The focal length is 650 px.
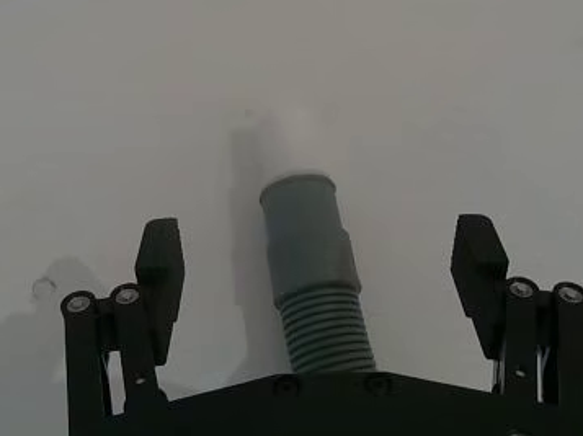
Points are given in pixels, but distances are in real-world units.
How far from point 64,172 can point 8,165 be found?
0.80 inches

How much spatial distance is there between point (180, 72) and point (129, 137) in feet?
0.110

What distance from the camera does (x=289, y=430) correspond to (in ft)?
0.370

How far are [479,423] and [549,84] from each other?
0.177 metres

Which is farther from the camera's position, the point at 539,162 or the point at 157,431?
the point at 539,162

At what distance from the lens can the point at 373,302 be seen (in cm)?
20.7

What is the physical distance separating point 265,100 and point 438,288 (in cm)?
9.3

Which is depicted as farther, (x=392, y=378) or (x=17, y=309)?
(x=17, y=309)

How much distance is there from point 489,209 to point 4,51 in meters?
0.194

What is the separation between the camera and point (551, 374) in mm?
140

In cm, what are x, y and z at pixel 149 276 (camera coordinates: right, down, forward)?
(-3.5, 1.4, 15.9)

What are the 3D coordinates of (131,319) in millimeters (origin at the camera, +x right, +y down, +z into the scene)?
(-37, 23, 149)

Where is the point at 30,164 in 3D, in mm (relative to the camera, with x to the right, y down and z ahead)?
(-93, -19, 228)

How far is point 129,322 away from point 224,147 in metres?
0.101

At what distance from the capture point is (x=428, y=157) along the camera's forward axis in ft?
0.753

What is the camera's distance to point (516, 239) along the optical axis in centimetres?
21.9

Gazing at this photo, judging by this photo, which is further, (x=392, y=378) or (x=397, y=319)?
(x=397, y=319)

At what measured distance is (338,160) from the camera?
0.226 metres

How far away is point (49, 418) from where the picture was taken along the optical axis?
19.7cm

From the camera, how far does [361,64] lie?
0.804 feet

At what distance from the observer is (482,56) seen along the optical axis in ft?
0.829
